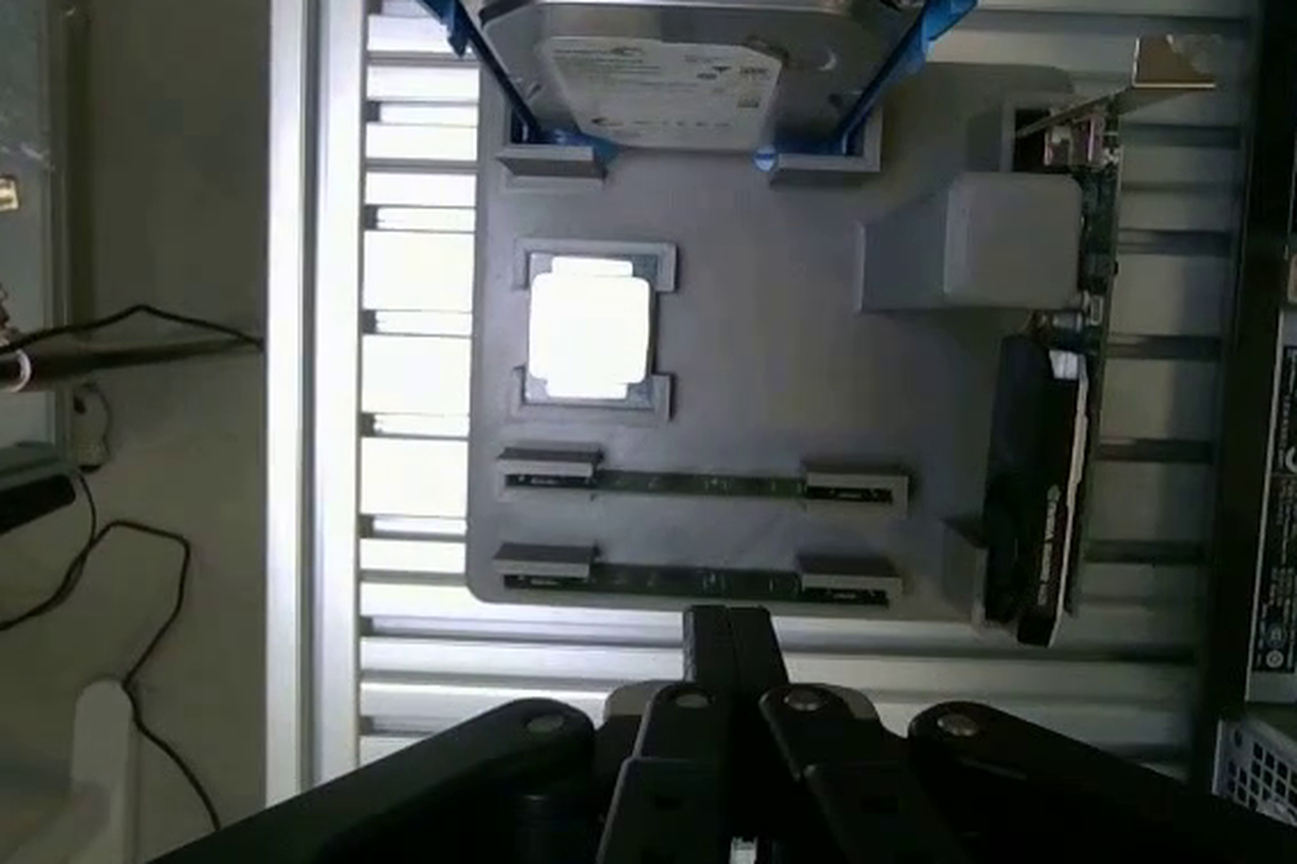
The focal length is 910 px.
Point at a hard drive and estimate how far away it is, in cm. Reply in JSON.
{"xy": [695, 49], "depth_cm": 21.2}
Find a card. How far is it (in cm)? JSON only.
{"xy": [1048, 468], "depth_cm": 26.1}
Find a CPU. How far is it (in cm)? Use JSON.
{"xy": [590, 328], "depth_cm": 32.0}
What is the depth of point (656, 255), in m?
0.32
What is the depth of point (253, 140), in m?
1.17
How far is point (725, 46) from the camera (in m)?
0.21
